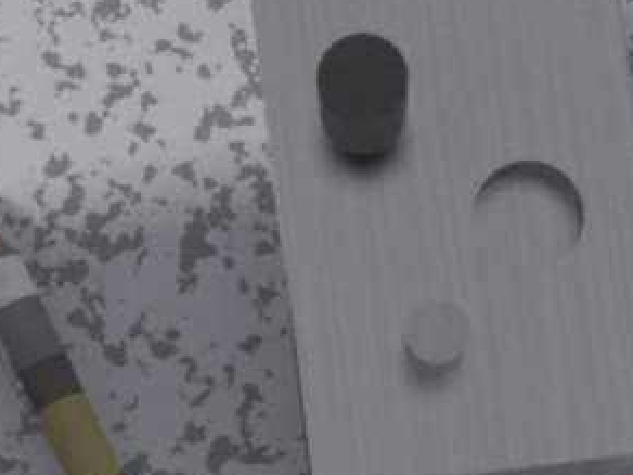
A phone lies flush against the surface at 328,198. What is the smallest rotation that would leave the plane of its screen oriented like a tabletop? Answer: Approx. 0°
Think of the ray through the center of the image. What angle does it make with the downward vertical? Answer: Approx. 11°
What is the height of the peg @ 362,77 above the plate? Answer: Approx. 1.9 cm
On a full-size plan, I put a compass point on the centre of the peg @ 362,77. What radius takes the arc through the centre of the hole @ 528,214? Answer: Approx. 3.0 cm
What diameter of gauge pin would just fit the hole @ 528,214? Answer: Approx. 1.7 cm
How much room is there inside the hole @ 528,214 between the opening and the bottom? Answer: Approx. 0.8 cm
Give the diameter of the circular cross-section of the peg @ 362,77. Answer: Approx. 1.3 cm
